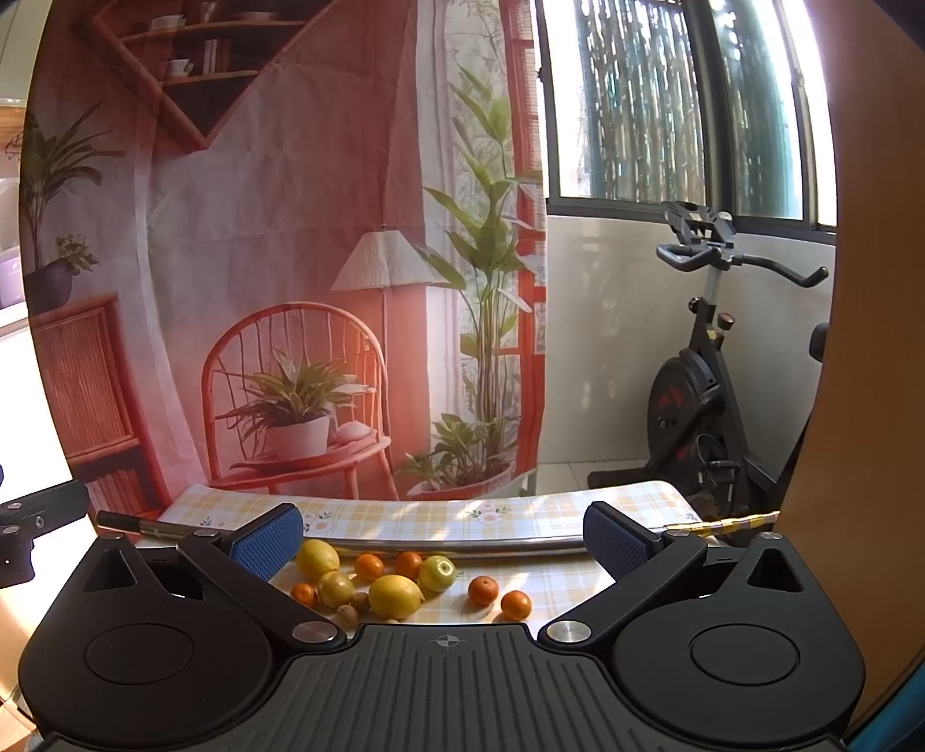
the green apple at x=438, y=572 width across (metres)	0.045
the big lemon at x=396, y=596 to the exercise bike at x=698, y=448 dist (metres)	0.768
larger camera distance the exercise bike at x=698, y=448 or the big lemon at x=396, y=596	exercise bike
